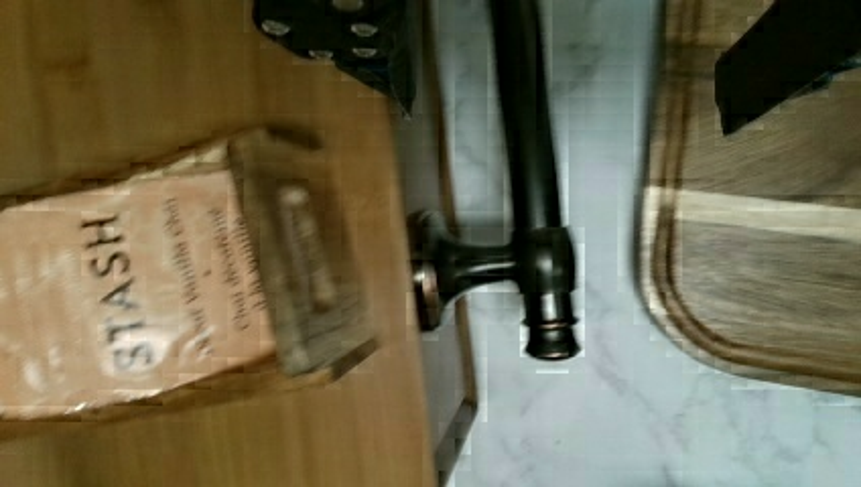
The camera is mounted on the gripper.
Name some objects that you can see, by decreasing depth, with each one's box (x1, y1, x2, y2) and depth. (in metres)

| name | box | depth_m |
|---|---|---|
| wooden cutting board | [640, 0, 861, 394] | 0.310 |
| black metal drawer handle | [410, 0, 579, 359] | 0.260 |
| cardboard STASH box | [0, 128, 374, 438] | 0.200 |

